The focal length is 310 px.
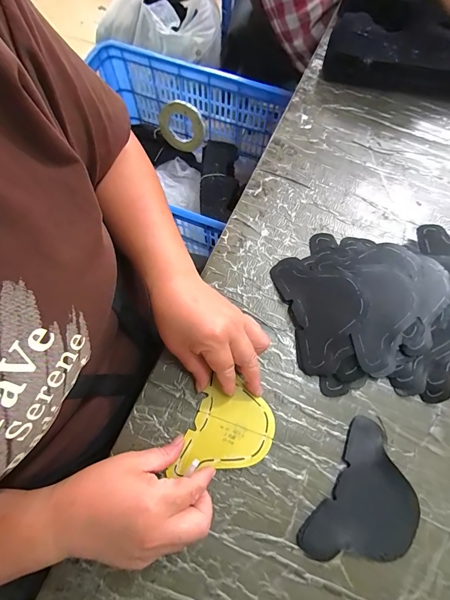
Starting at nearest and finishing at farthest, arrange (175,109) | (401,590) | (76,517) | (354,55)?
(76,517), (401,590), (354,55), (175,109)

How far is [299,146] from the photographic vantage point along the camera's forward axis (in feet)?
1.466

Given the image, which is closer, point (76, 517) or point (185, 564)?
point (76, 517)

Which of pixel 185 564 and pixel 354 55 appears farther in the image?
pixel 354 55

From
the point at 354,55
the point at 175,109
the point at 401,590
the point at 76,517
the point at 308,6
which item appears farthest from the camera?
the point at 175,109

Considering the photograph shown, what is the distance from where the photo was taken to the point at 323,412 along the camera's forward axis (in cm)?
33.0

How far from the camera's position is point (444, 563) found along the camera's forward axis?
28.8 cm

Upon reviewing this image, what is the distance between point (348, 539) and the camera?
287 millimetres

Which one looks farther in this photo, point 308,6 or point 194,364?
point 308,6

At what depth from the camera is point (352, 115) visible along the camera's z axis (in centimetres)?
46.9

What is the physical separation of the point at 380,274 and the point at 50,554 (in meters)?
0.391

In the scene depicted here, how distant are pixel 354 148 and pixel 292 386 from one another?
1.165ft

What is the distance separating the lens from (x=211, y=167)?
0.839m

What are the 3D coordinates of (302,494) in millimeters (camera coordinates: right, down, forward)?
(77, 192, 303)

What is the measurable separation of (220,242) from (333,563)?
34.9 cm

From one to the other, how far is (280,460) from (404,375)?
0.536 ft

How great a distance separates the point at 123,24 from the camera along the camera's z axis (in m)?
1.255

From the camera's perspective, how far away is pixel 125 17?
123.4cm

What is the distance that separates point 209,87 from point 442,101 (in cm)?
53.1

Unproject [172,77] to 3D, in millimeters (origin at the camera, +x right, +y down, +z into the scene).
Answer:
(-134, -569, 785)

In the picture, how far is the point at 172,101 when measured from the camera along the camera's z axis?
841mm

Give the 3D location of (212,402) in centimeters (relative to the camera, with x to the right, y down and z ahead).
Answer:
(-1.3, 10.9, 32.6)

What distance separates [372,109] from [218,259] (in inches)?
13.81
